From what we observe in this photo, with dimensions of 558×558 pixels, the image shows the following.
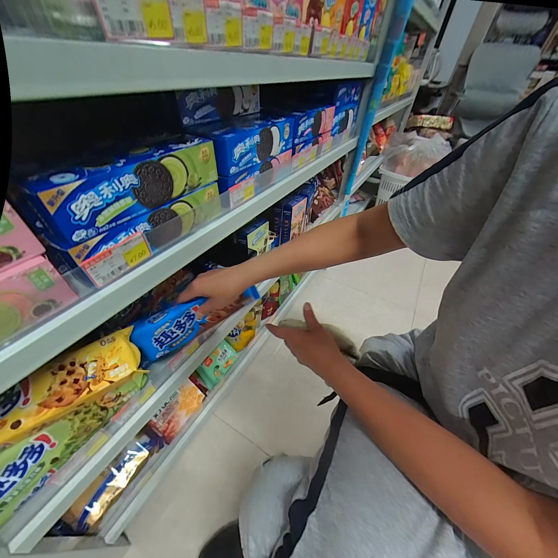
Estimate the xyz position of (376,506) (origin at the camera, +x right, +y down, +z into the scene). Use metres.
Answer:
(0.085, 0.199, 0.207)

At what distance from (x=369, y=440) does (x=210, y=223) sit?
14.16 inches

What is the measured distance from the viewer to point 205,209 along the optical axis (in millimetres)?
360

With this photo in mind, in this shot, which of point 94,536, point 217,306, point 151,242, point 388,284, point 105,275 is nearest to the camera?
point 105,275

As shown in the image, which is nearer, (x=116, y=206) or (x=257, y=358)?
(x=116, y=206)

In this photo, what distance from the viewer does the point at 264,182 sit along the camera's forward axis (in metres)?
0.468

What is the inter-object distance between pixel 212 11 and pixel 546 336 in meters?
0.447

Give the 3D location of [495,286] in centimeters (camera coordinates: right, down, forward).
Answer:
(19.7, 0.7, 21.5)

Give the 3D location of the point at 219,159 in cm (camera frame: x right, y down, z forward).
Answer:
(-9.0, -18.0, 35.6)

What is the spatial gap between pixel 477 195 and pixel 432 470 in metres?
0.252

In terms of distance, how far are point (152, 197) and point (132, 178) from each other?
2.9 cm

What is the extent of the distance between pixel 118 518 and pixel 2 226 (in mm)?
647

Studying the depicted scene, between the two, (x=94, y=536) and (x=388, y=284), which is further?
(x=388, y=284)

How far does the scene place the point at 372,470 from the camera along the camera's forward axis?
24.0 cm

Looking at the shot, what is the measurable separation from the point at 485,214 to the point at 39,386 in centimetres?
52.1

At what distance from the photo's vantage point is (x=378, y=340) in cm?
43.6

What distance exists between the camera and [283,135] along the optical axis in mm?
458

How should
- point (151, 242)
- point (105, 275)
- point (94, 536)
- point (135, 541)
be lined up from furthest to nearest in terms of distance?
point (135, 541) > point (94, 536) > point (151, 242) > point (105, 275)

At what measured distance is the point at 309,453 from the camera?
70.5 cm

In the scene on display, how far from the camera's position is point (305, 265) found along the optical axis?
383mm

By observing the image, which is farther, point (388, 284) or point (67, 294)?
point (388, 284)

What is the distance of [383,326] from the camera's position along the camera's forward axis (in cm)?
109.5

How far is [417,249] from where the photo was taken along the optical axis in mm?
289
